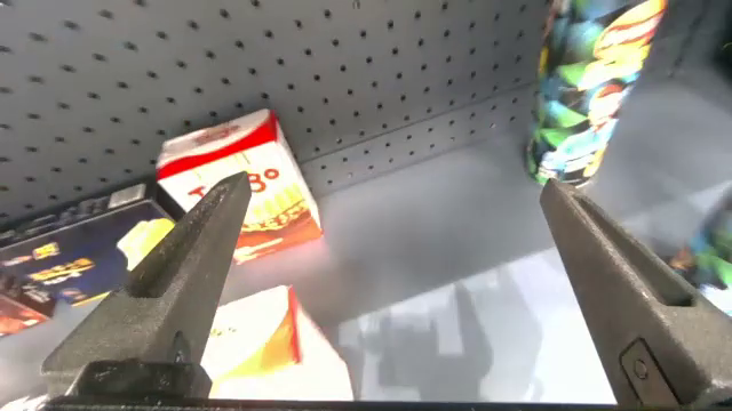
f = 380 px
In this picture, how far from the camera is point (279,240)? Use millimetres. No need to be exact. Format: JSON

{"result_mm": 387}

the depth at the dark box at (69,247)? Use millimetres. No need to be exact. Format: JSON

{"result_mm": 341}

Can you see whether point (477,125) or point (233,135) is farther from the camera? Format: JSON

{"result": "point (477,125)"}

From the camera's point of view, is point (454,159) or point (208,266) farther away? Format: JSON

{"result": "point (454,159)"}

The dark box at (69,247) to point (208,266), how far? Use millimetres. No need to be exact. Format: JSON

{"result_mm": 341}

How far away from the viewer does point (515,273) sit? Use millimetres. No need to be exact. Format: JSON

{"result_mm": 333}

